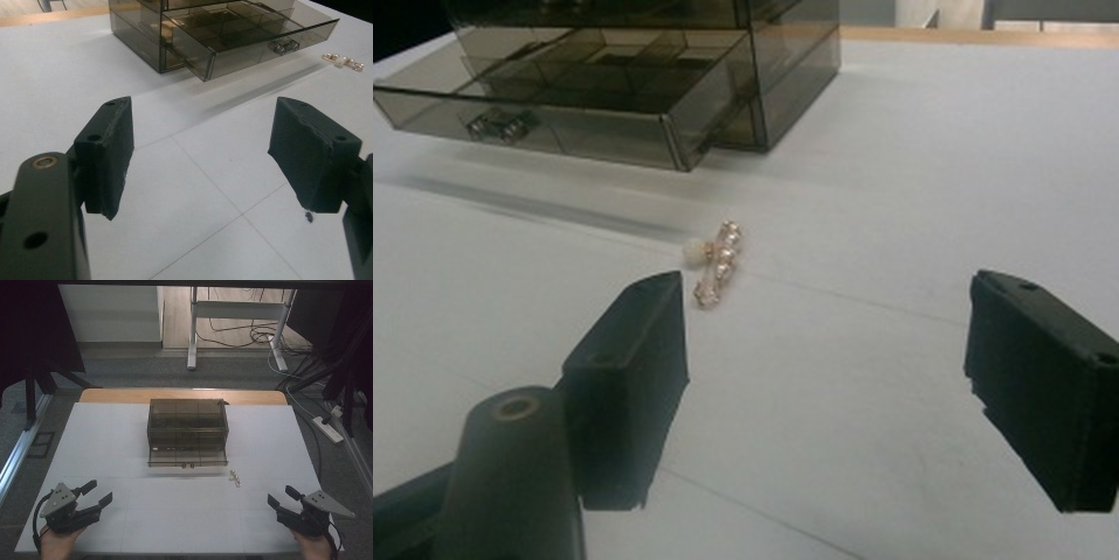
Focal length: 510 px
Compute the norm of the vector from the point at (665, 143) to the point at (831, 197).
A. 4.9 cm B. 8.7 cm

B

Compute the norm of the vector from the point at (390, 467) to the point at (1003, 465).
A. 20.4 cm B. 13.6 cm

A

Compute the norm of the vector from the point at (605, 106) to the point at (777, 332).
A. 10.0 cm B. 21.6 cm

B

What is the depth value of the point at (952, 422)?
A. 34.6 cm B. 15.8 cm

B

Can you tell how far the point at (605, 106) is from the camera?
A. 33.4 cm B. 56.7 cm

A

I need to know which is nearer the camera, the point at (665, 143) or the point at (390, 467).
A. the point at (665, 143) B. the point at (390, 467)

B

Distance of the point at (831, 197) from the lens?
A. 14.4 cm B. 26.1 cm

B

